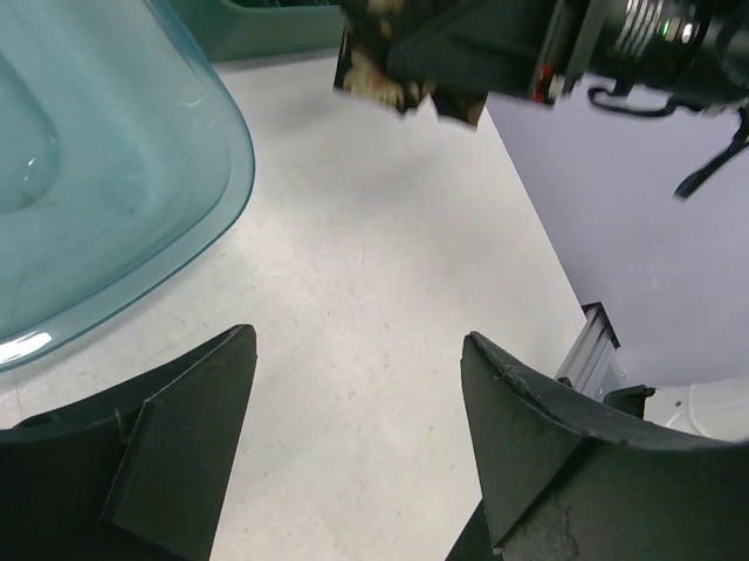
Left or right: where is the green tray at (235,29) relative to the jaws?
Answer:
left
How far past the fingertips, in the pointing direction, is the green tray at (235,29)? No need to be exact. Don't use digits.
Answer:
thirty-one centimetres
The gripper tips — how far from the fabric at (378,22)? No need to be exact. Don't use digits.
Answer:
seventeen centimetres
